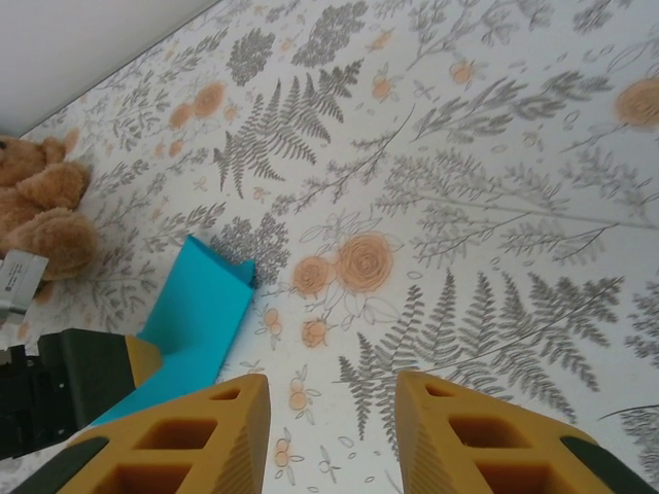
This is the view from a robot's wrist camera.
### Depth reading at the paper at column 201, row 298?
31cm

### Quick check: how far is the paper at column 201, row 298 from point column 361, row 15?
26cm

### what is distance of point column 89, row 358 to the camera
25cm

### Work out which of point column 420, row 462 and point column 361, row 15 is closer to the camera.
point column 420, row 462

